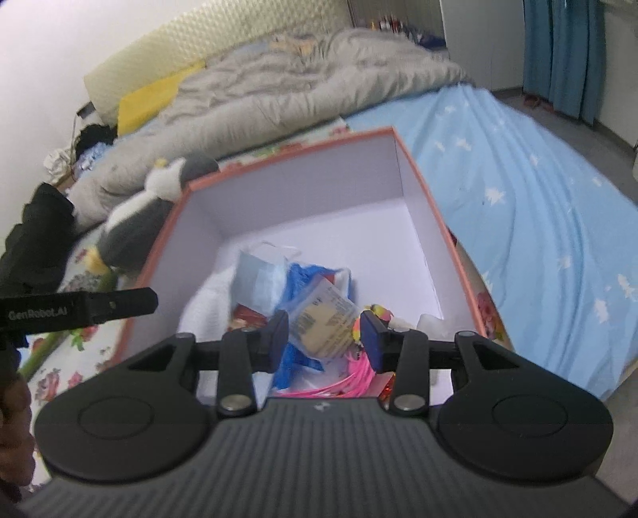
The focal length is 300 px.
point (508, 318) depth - 261 mm
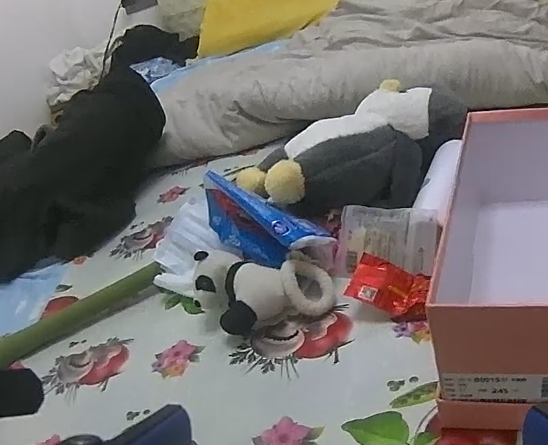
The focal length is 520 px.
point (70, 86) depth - 2057 mm
